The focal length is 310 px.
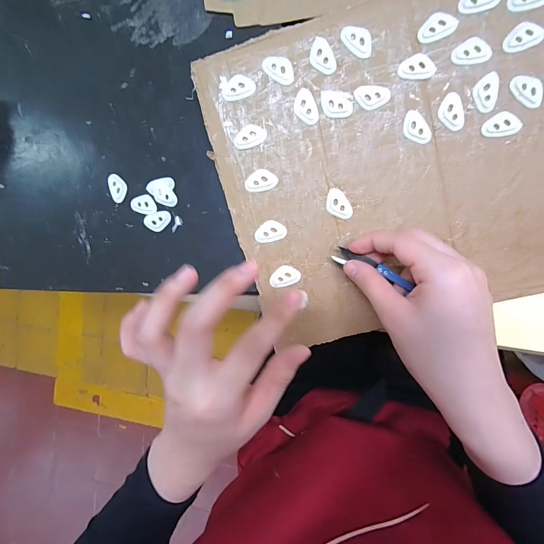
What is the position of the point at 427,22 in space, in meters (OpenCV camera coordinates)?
(0.109, -0.176, 0.214)

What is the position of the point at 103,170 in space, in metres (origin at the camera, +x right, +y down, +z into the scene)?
(-0.155, -0.094, 0.288)

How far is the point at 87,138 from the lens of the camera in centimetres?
28.9

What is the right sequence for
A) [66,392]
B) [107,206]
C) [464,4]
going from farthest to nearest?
[66,392] > [107,206] > [464,4]

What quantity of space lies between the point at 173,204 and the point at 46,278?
0.152 meters

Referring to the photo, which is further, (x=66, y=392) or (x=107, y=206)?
(x=66, y=392)

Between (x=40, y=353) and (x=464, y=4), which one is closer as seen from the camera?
(x=464, y=4)

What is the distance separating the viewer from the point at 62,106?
29.2 centimetres

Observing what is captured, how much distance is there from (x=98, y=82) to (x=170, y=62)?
71 mm

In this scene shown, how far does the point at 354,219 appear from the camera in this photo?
24.9 centimetres

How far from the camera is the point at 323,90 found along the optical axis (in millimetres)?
232

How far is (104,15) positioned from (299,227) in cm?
26.0

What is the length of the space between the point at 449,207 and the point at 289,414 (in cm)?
30.6

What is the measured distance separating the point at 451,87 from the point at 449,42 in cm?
2.9

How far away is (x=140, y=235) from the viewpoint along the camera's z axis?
28.9 centimetres

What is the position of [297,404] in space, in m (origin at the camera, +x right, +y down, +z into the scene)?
(0.033, 0.171, 0.403)

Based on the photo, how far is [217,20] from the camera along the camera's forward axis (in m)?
0.258

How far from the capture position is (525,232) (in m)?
0.236

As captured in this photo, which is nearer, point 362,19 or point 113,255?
point 362,19

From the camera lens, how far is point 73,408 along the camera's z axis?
1.261 metres

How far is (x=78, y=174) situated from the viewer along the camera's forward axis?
29.6 cm

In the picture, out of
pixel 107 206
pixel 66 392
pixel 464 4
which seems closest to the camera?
pixel 464 4

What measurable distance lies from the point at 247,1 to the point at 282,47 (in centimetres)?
6.3
